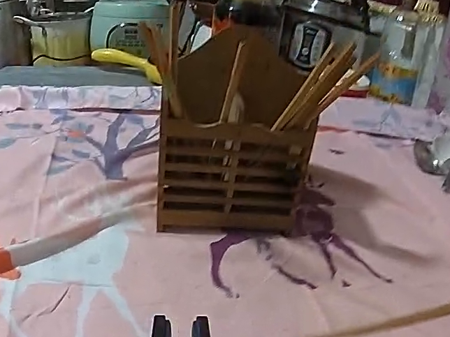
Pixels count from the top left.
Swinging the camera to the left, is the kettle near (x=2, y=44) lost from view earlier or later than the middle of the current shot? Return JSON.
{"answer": "later"}
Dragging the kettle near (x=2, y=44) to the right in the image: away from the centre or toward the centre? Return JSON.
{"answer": "toward the centre"}
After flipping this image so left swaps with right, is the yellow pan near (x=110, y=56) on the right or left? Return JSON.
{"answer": "right"}
